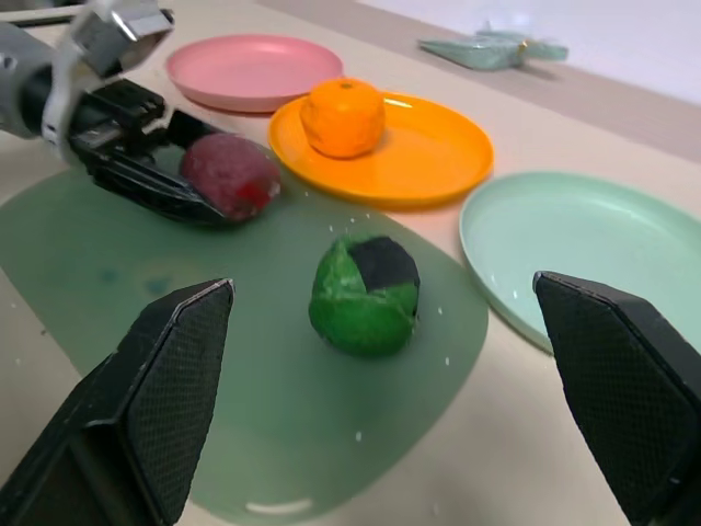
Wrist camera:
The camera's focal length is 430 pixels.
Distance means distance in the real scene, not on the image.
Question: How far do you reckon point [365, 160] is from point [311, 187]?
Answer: approximately 6.2 cm

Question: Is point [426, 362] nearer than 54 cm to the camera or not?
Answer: yes

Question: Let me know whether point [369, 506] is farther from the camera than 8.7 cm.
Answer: yes

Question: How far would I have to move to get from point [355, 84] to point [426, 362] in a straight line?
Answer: approximately 23.5 cm

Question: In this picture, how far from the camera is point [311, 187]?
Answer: approximately 33.6 cm

